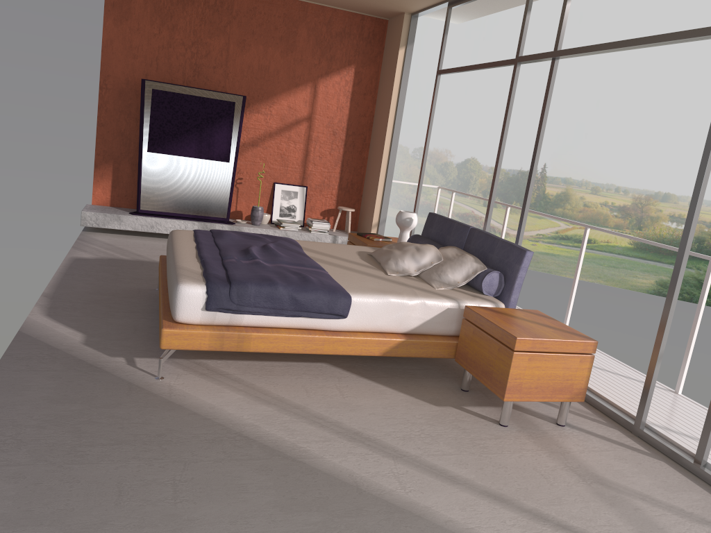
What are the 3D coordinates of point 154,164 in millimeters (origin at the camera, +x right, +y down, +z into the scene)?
(-2389, -1217, 7317)

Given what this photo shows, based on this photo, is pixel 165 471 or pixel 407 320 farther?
pixel 407 320

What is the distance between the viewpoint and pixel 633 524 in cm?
279

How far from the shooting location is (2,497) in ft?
7.62

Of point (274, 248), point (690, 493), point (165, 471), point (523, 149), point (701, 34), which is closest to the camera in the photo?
point (165, 471)

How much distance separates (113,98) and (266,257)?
4270 millimetres

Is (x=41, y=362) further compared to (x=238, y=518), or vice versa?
(x=41, y=362)

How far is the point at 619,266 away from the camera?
74.9 ft

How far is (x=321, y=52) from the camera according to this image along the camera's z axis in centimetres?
804

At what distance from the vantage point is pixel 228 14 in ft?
24.9

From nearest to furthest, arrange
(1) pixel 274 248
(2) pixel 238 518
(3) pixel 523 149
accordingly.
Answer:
(2) pixel 238 518 → (1) pixel 274 248 → (3) pixel 523 149

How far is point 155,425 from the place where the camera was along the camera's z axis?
9.95 ft

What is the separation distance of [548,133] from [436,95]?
17.6m

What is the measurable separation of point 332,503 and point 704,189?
2.66m

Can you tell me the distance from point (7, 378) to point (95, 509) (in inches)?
52.3

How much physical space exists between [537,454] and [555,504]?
0.49m

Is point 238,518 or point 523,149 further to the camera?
point 523,149

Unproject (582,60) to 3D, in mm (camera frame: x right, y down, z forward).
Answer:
(8269, -7486, 22391)

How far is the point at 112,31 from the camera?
7.27 meters

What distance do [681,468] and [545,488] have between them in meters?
1.00

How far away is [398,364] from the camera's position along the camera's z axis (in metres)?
4.41

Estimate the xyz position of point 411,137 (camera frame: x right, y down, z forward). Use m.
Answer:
(2.28, -5.25, 25.11)

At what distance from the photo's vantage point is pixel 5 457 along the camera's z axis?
2.58 m
